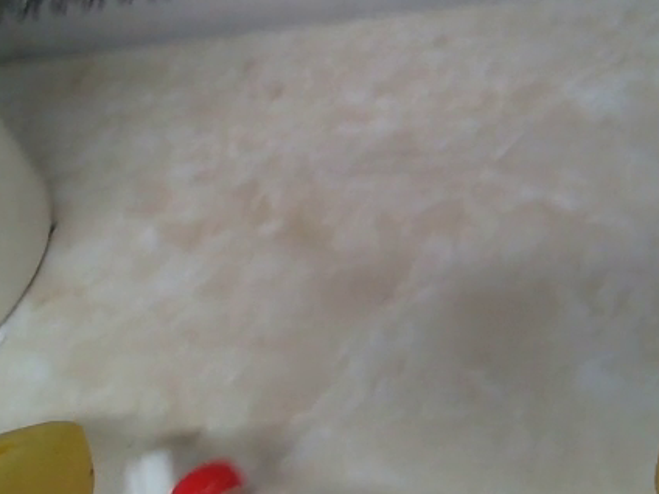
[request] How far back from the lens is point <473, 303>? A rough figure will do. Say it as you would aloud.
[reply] Thirty-two centimetres.
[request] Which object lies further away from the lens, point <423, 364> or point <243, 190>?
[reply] Point <243, 190>.
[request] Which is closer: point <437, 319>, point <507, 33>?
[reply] Point <437, 319>.
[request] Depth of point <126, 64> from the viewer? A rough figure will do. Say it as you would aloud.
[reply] Fifty-two centimetres.
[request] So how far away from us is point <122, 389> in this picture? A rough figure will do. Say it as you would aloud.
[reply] Thirty-three centimetres.
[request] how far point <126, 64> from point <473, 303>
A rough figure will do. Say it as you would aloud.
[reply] Thirty-seven centimetres.
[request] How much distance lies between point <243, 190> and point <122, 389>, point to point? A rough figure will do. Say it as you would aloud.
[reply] Fourteen centimetres.
